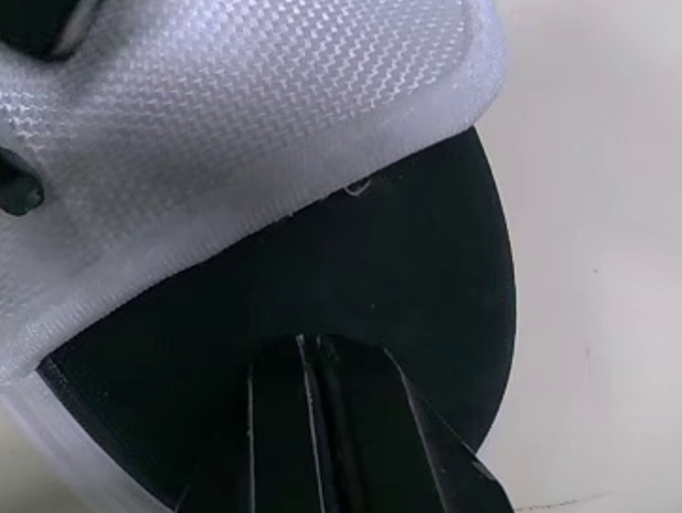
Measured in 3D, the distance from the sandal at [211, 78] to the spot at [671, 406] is 10 cm.
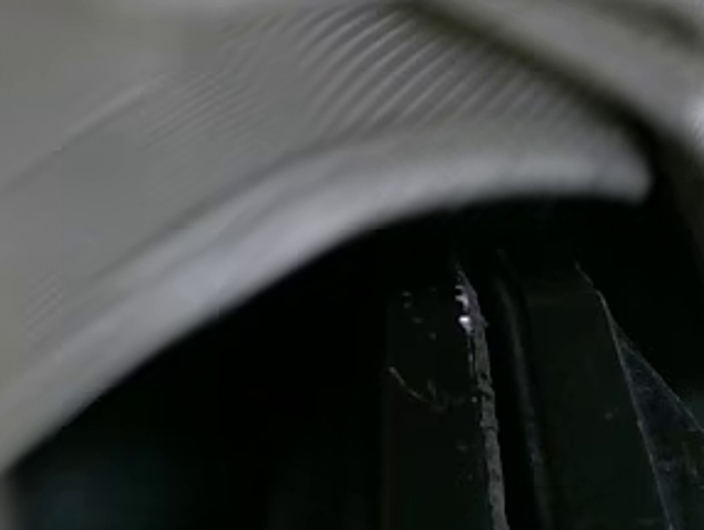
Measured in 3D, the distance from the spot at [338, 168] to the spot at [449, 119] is 1 cm.
